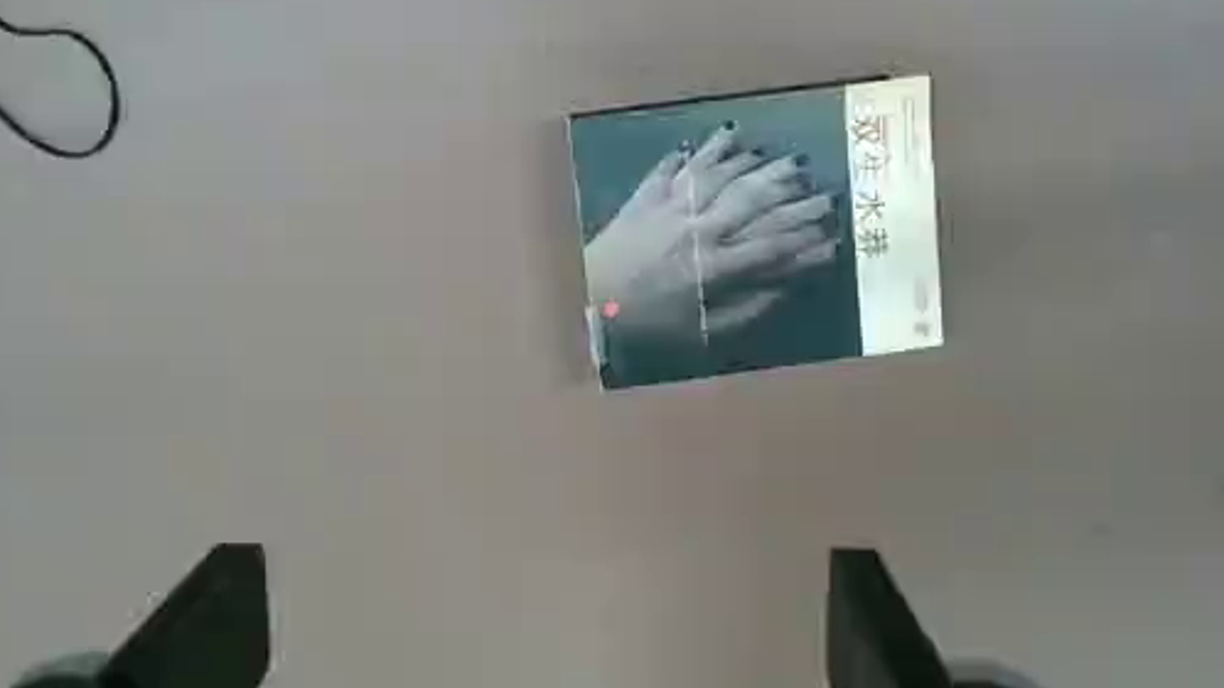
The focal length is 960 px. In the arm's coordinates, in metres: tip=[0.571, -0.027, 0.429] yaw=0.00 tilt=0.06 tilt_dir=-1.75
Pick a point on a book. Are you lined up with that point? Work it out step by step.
Book: pixel (760, 227)
Going straight down, the gripper lands at: (609, 210)
Gap right in the picture ≈ 0.088 m
Gap up in the picture ≈ -0.012 m
Picture right, in the arm's axes = (cos(yaw), sin(yaw)) = (cos(0.00), sin(0.00)) = (1.000, 0.000)
Picture up, in the arm's axes = (-sin(yaw), cos(yaw)) = (0.000, 1.000)
Move = gap right × picture right + gap up × picture up = 0.088 × (1.000, 0.000) + (-0.012) × (0.000, 1.000) = (0.088, -0.012) m
New position = tip + move = (0.571, -0.027) + (0.088, -0.012) = (0.659, -0.039) m
Distance to move = √(0.088² + (-0.012)²) = 0.089 m
Lined up (within 0.02 m)? 0.089 ≥ 0.02, so no
